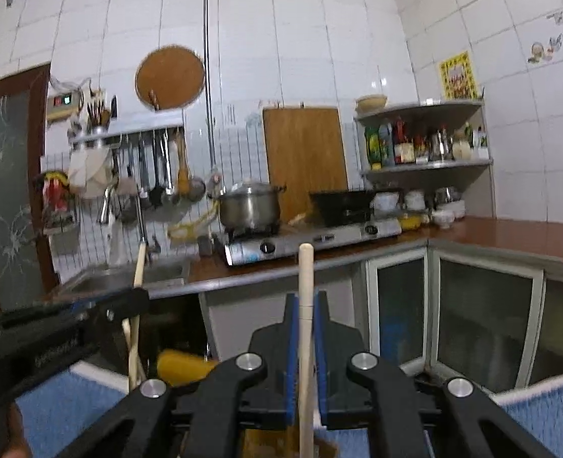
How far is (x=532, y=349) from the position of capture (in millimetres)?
689

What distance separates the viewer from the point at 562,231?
33.54 inches

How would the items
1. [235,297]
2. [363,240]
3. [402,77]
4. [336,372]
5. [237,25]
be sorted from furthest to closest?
[402,77], [237,25], [363,240], [235,297], [336,372]

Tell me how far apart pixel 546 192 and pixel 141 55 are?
2112 mm

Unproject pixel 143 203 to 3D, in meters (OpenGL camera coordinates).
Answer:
(-0.624, 0.112, -1.310)

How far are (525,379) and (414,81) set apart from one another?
1.85 meters

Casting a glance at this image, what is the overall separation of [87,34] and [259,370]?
6.264 ft

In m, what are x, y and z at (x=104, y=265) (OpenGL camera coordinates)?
(-0.865, -0.181, -1.341)

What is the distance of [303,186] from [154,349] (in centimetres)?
107.1

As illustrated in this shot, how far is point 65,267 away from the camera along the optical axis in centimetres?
131.4

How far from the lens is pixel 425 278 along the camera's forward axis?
3.935 feet

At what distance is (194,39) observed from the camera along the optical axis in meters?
1.39

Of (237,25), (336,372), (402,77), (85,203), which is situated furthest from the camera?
(402,77)

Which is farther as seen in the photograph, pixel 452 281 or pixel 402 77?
pixel 402 77

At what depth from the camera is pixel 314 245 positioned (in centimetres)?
111.1

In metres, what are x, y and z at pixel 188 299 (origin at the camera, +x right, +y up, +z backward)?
(-0.329, -0.249, -1.048)

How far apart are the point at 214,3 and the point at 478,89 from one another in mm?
1543

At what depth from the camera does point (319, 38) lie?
1.58 metres

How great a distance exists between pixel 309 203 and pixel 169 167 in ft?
2.37

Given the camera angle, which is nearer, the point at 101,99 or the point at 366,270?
the point at 366,270

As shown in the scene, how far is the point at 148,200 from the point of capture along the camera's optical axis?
1309 millimetres

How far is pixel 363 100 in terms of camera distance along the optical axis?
62.07 inches

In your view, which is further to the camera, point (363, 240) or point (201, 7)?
point (201, 7)
